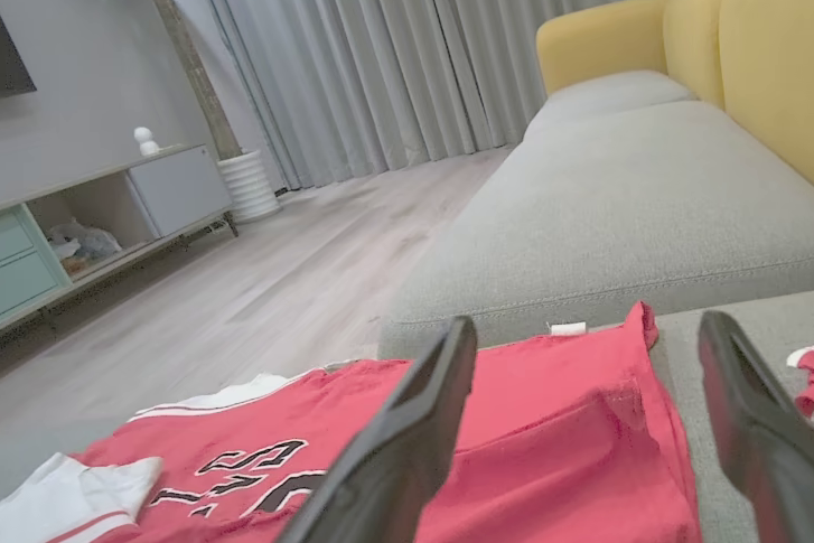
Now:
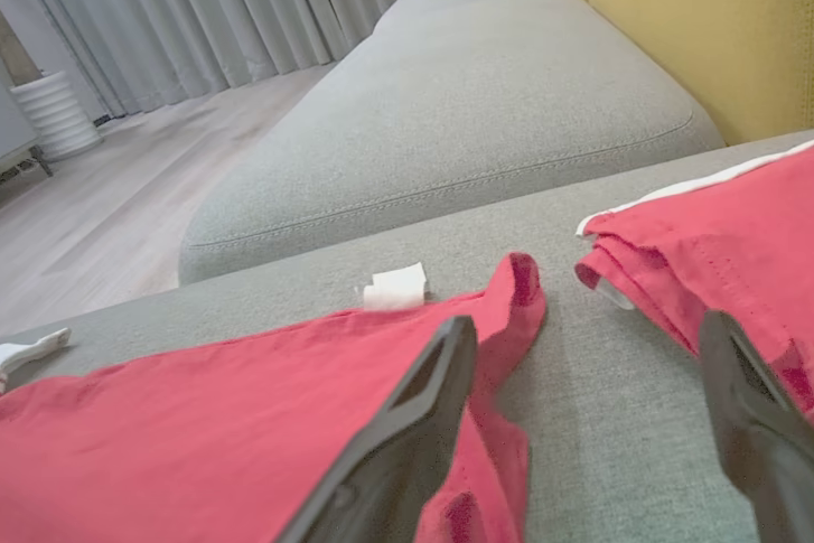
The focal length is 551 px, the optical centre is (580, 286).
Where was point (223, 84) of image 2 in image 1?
[383, 167]
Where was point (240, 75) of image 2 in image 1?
[398, 160]
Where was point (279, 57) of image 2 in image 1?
[433, 146]
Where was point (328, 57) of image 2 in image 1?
[474, 148]
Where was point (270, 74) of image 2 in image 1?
[423, 160]
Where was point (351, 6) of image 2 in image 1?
[497, 103]
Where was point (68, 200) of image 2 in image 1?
[251, 259]
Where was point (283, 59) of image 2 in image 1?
[436, 148]
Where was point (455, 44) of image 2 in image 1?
[611, 153]
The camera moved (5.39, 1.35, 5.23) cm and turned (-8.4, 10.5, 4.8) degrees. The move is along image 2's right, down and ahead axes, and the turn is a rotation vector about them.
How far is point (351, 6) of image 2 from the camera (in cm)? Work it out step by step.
Match in image 1: (497, 103)
Lens distortion: small
With the camera's turn undone = (497, 103) rotated by (8.4, -10.5, -4.8) degrees = (360, 9)
Parallax in x = 360 - 351 = 9 px, too small to triangulate
Depth by eye ≈ 314.8 cm
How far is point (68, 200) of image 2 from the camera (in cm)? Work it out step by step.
Match in image 1: (251, 259)
Lens distortion: too large to triangulate
Depth by eye ≈ 195.2 cm
